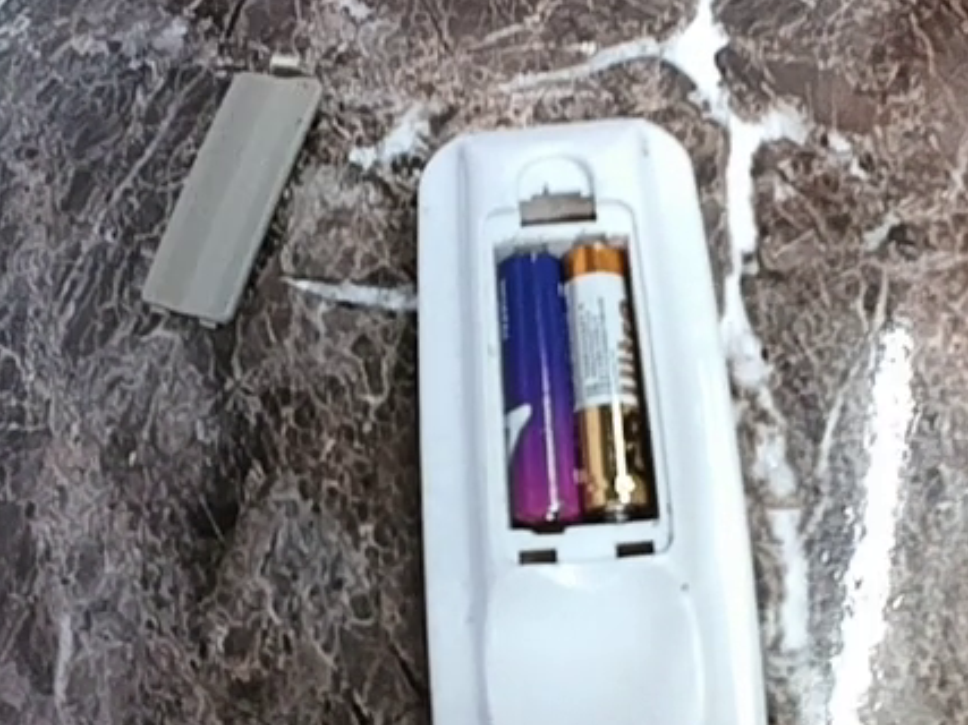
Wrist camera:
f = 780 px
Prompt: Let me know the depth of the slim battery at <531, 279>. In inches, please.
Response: 5 in from the camera.

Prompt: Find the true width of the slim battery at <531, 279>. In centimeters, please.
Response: Roughly 1 cm.

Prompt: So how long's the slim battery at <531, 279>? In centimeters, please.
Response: I'd put the slim battery at <531, 279> at 4 cm.

